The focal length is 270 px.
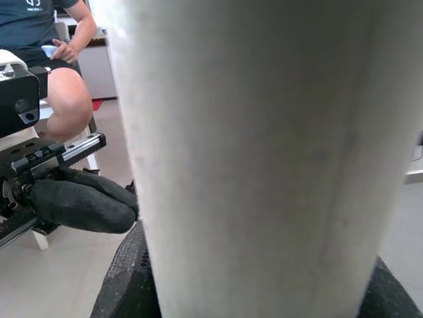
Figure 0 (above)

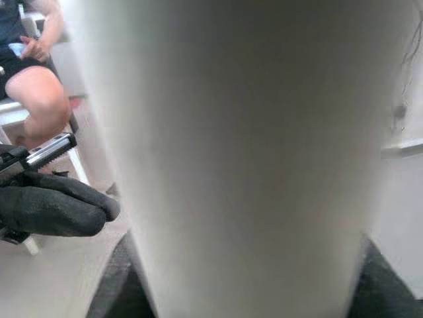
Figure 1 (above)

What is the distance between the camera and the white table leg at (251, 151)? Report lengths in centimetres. 5.5 centimeters
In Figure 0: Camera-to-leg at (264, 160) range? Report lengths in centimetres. 5.3 centimeters
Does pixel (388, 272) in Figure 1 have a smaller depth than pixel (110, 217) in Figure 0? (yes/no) yes
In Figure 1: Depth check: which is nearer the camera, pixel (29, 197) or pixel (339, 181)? pixel (339, 181)
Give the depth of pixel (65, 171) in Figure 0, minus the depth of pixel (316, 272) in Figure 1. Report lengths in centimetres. 13.7 centimeters
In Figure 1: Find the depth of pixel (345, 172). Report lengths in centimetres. 5.8 centimeters
